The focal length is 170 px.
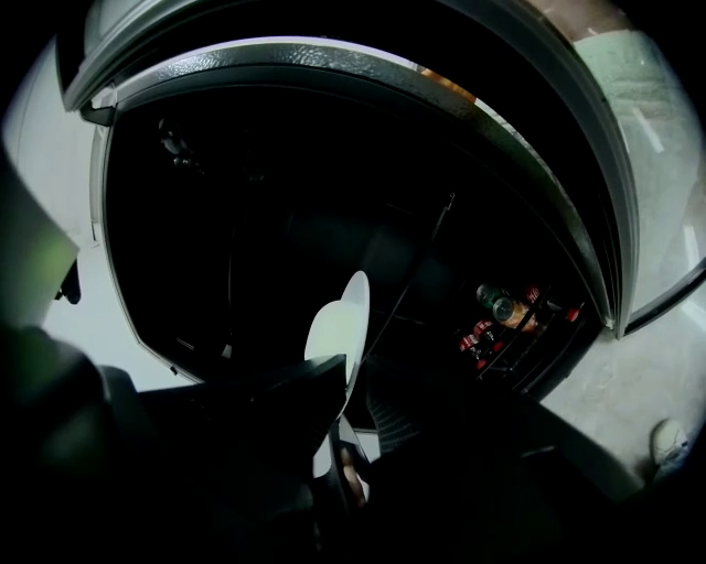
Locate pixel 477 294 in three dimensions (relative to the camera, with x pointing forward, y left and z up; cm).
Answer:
(35.3, -30.2, -4.0)

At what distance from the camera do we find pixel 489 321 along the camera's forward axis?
353mm

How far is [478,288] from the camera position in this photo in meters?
0.36

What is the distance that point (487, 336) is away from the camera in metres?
0.35

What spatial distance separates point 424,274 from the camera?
406 mm

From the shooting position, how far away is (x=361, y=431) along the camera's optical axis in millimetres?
183

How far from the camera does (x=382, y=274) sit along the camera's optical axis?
0.40m

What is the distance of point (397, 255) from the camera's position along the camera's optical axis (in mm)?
383

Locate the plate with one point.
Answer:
[339, 326]

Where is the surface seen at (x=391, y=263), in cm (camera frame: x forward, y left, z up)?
(39.3, -9.0, 3.5)

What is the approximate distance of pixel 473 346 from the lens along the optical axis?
1.230 feet
